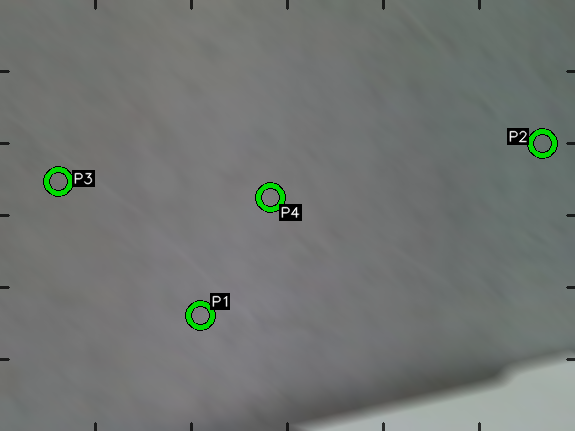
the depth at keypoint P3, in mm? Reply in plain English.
The depth is 477 millimetres.
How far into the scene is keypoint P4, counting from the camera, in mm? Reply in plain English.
Around 534 millimetres.
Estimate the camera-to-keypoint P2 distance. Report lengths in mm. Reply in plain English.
629 millimetres, roughly.
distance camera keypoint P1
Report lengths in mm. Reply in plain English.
It's roughly 518 millimetres from the lens.
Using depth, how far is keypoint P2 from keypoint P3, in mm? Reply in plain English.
Just about 514 millimetres.
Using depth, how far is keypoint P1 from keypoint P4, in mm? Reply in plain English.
approx 130 millimetres
